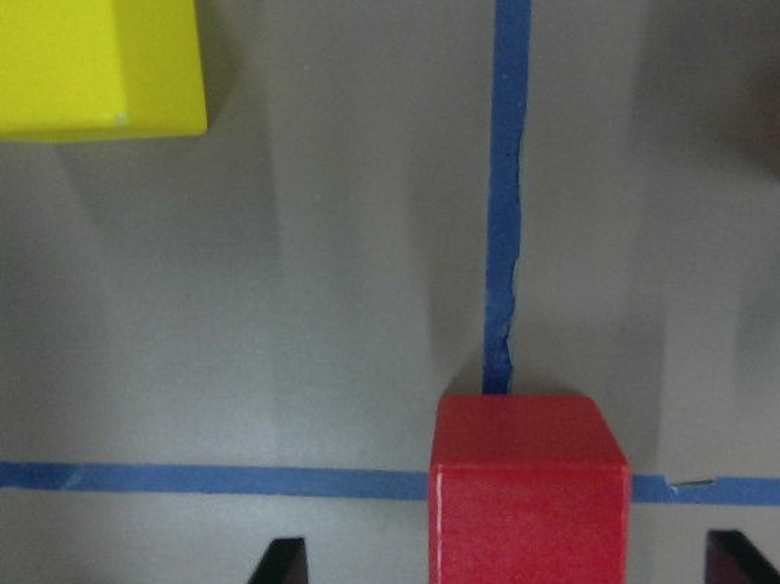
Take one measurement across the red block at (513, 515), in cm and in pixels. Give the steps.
Physical size ≈ 4.8 cm
Edges: (429, 514), (626, 517)
Apparent size = sqrt((626 - 429)^2 + (517 - 514)^2) = 197 px
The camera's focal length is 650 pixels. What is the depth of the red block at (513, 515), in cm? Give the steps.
Distance = focal length * physical size / apparent size = 650 * 4.8 / 197 = 15.8 cm
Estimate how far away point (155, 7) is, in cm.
15.6
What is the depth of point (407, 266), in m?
0.195
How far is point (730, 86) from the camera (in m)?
0.182
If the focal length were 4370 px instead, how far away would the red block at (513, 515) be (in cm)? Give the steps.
Distance = focal length * physical size / apparent size = 4370 * 4.8 / 197 = 106.5 cm
